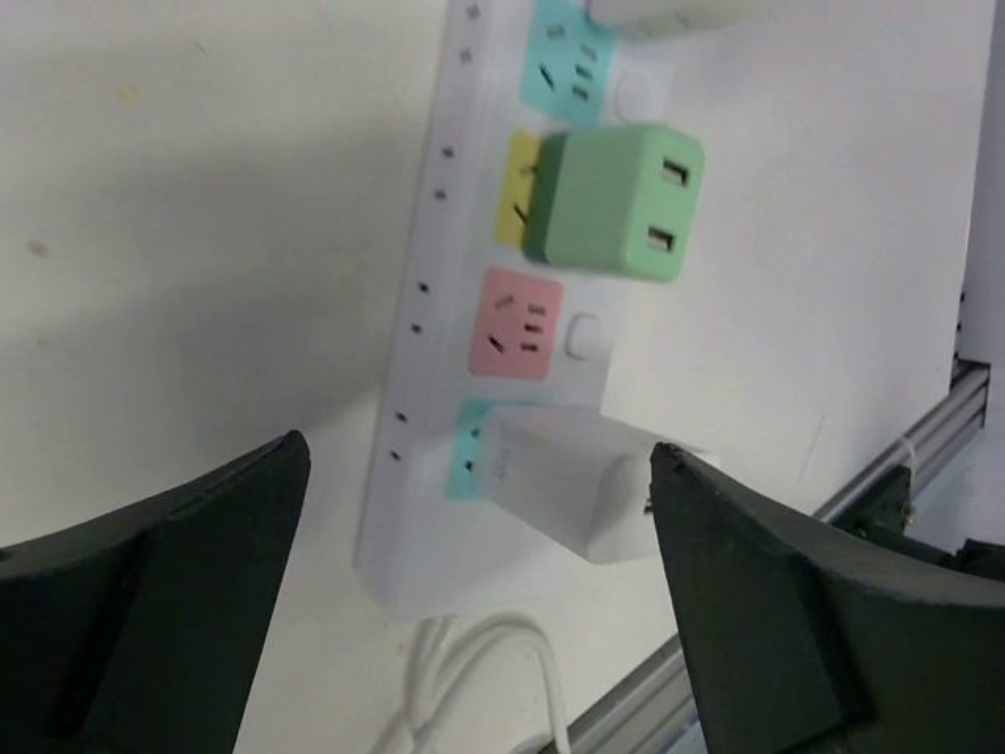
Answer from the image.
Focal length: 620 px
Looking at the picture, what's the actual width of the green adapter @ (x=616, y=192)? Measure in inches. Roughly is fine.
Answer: Around 2 in.
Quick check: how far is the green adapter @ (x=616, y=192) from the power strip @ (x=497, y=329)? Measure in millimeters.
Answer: Around 57 mm.
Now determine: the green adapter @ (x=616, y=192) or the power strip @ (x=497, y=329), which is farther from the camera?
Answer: The power strip.
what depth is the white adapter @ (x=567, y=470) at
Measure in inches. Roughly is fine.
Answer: Around 7 in.
